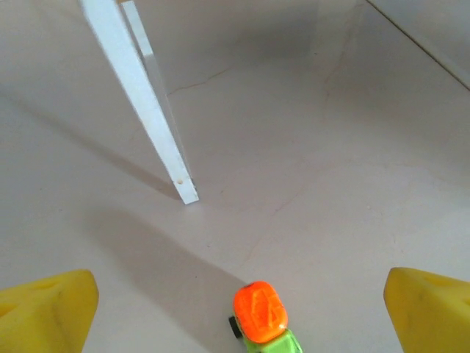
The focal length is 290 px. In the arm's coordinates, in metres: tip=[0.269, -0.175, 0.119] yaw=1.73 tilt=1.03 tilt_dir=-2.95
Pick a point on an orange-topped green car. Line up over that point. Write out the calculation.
Orange-topped green car: pixel (258, 321)
Where the gripper would land: (246, 315)
Gap right in the picture ≈ 0.007 m
Gap up in the picture ≈ -0.003 m
Picture right, in the arm's axes = (cos(yaw), sin(yaw)) = (cos(1.73), sin(1.73)) = (-0.159, 0.987)
Picture up, in the arm's axes = (-sin(yaw), cos(yaw)) = (-0.987, -0.159)
Move = gap right · picture right + gap up · picture up = 0.007 · (-0.159, 0.987) + (-0.003) · (-0.987, -0.159) = (0.002, 0.007) m
Target = tip + move = (0.269, -0.175) + (0.002, 0.007) = (0.271, -0.168) m
Distance to move = √(0.002² + 0.007²) = 0.007 m
Lined up before the move (within 0.02 m)? 0.007 < 0.02, so yes
